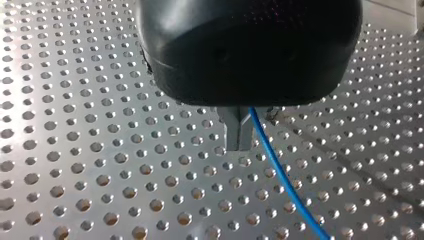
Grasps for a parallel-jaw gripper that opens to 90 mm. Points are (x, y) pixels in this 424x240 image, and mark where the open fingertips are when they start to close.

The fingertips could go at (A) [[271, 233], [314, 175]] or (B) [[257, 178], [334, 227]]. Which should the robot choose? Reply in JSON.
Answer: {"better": "A", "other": "slips"}

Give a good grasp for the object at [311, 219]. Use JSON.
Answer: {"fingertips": [[274, 215], [302, 181]]}

